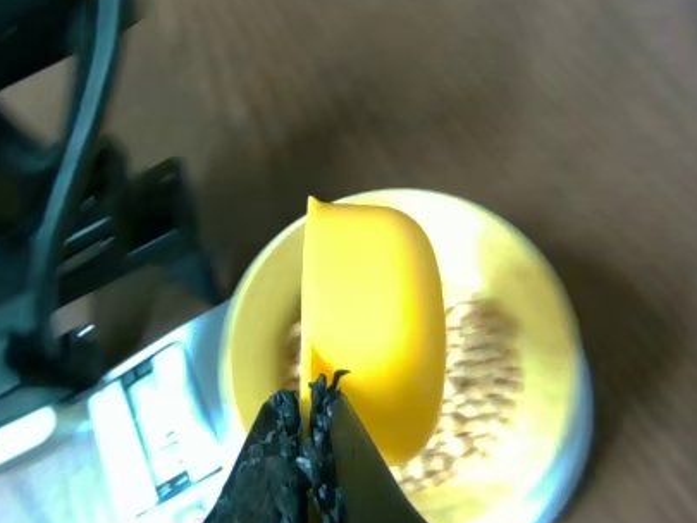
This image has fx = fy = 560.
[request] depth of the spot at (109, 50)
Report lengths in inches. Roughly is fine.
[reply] The spot at (109, 50) sits about 5 inches away.
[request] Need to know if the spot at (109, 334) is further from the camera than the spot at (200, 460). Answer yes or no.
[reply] Yes
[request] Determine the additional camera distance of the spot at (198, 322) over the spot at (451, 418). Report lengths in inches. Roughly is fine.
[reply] Around 3 inches, I think.
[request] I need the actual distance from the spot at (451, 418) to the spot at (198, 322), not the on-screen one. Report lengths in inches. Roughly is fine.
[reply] I get 5 inches.
